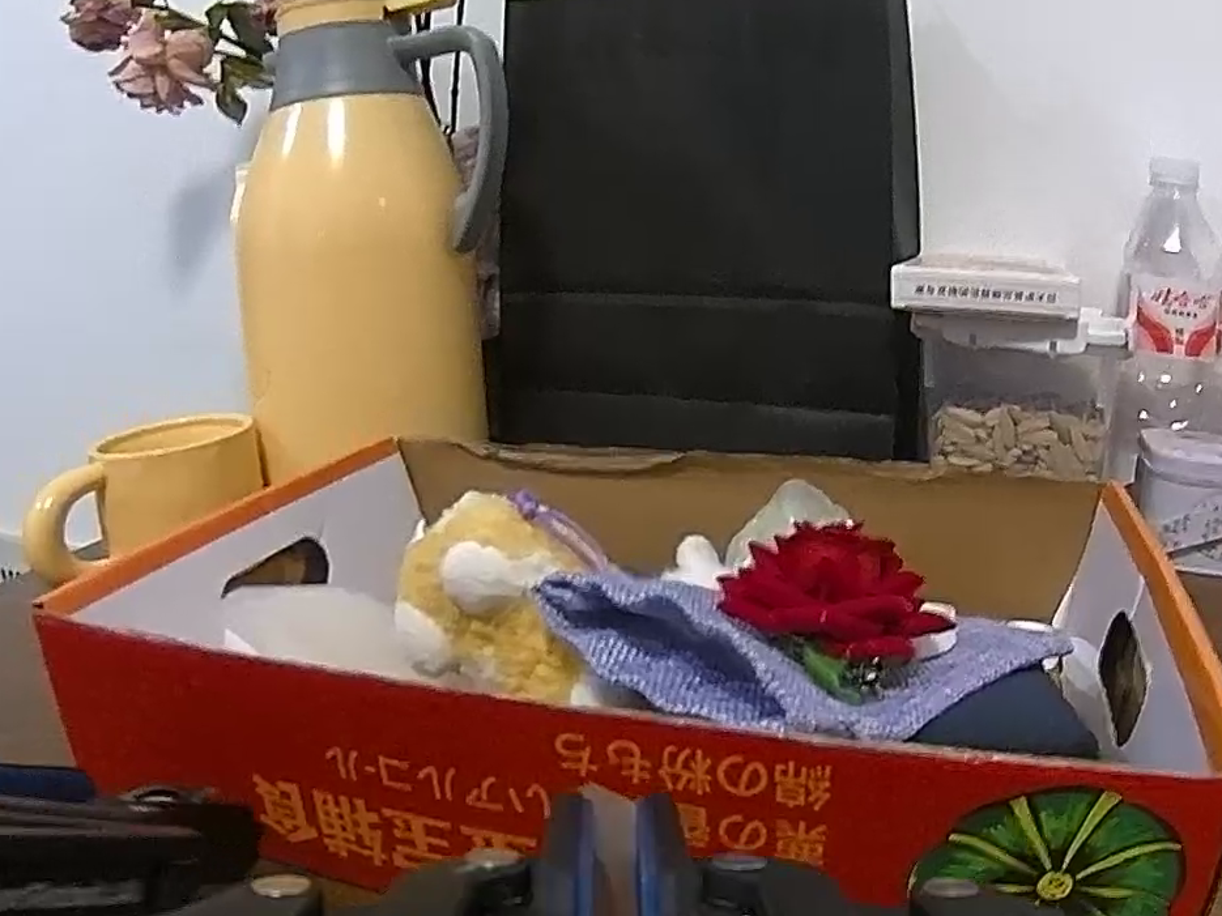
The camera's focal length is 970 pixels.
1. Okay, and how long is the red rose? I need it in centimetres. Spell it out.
six centimetres
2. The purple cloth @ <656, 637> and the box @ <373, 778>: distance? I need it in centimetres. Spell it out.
eight centimetres
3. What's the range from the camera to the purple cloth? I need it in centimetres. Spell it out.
twenty-three centimetres
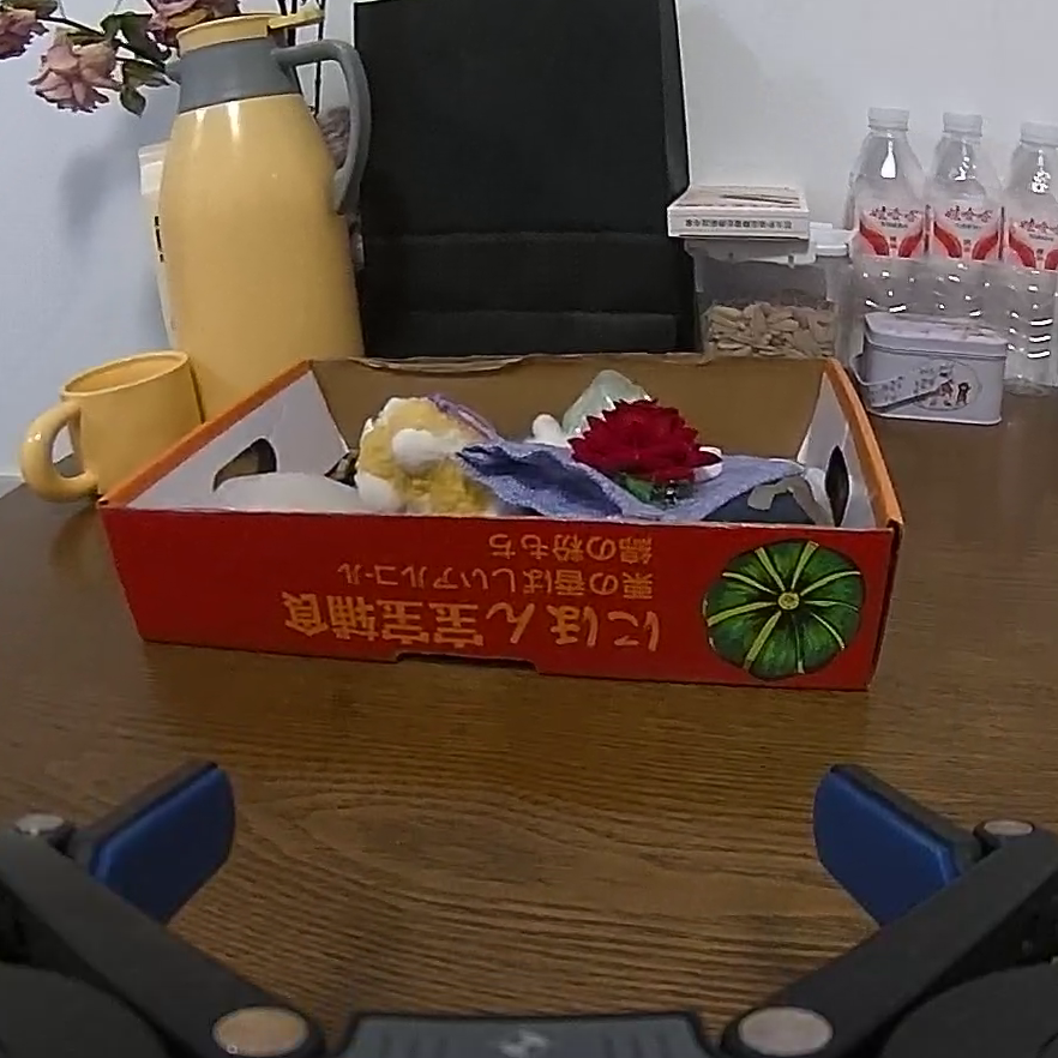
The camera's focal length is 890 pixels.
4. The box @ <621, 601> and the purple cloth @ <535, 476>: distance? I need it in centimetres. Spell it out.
six centimetres
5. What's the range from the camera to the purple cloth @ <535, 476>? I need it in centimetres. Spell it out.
thirty-five centimetres
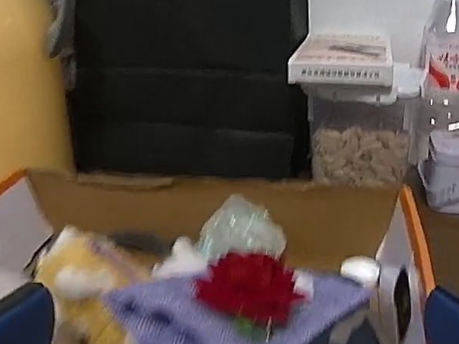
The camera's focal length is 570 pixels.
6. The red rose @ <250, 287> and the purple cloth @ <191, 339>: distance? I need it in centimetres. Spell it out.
five centimetres
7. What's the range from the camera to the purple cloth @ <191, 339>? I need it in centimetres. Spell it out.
twenty-five centimetres
